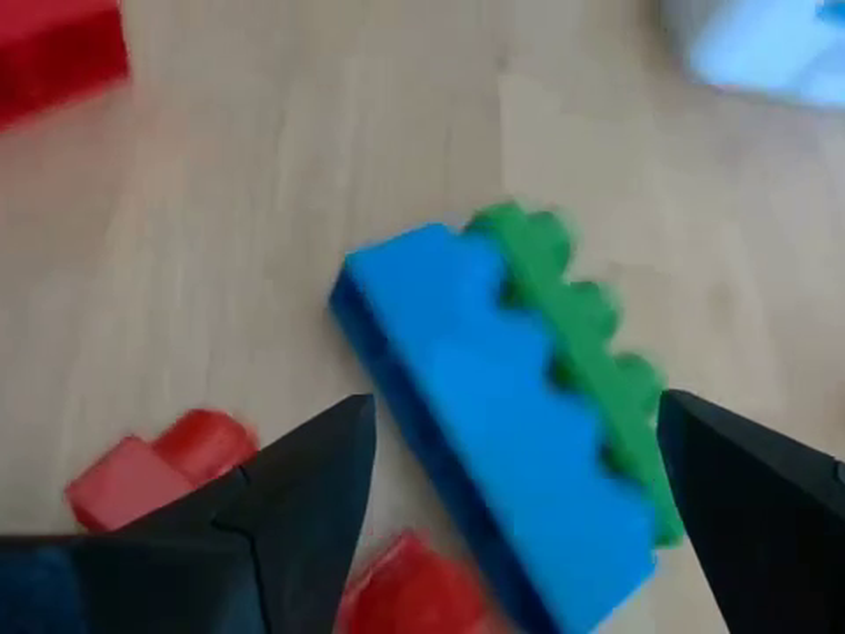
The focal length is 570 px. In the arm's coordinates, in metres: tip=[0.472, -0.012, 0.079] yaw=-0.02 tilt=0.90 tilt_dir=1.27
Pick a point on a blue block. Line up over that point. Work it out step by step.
Blue block: at (493, 441)
Where the gripper would land: (407, 499)
Error right in the picture ≈ 0.017 m
Error up in the picture ≈ 0.012 m
Picture right, in the arm's axes = (cos(yaw), sin(yaw)) = (cos(-0.02), sin(-0.02)) = (1.000, -0.020)
Picture up, in the arm's axes = (-sin(yaw), cos(yaw)) = (0.020, 1.000)
Move = error right × picture right + error up × picture up = 0.017 × (1.000, -0.020) + 0.012 × (0.020, 1.000) = (0.017, 0.012) m
Goal = tip + move = (0.472, -0.012) + (0.017, 0.012) = (0.489, 0.000) m
Distance to move = √(0.017² + 0.012²) = 0.021 m
Lined up already (within 0.02 m)? 0.021 ≥ 0.02, so no
